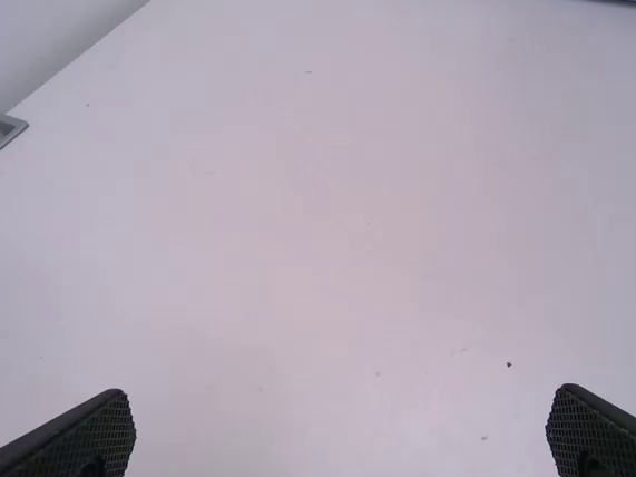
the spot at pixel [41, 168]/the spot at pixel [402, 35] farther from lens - the spot at pixel [402, 35]
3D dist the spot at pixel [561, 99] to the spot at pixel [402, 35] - 14.3 centimetres
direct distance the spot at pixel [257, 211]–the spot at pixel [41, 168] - 16.6 centimetres
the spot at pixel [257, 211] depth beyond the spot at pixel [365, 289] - 3.9 centimetres
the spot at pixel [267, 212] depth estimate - 27.3 centimetres
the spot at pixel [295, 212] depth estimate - 27.1 centimetres
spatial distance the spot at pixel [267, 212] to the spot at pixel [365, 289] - 8.1 centimetres
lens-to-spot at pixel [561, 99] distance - 31.0 centimetres
